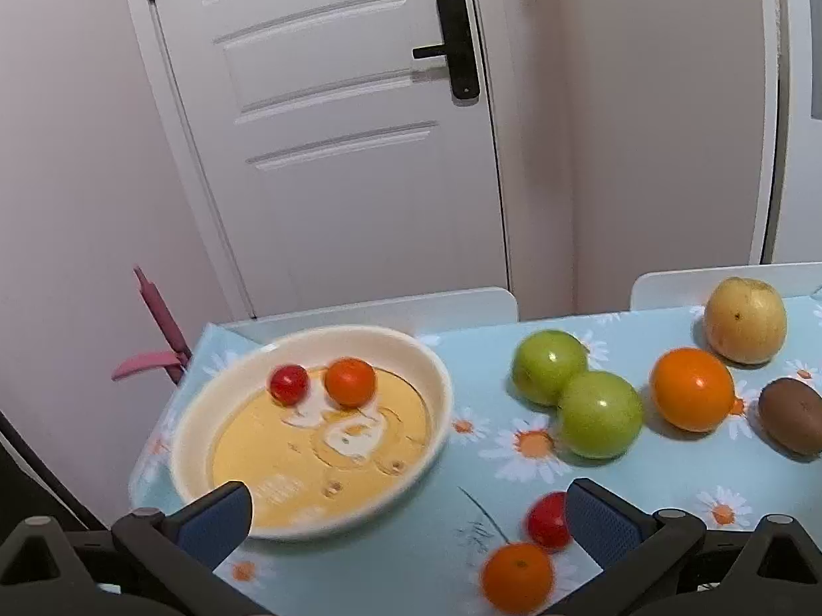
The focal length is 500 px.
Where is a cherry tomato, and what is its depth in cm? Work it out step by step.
Location: (290, 381)
Opposite edges: (288, 364), (288, 406)
Apparent size = 406 - 364 = 42 px
Actual size: about 3.2 cm
Depth = focal length * actual size / apparent size = 500 * 3.2 / 42 = 38.1 cm
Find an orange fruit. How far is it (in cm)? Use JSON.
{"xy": [693, 390], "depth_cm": 27.4}
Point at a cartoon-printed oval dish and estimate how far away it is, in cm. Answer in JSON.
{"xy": [320, 465], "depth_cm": 32.7}
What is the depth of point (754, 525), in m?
0.231
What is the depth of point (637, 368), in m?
0.355
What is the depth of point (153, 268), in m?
1.050
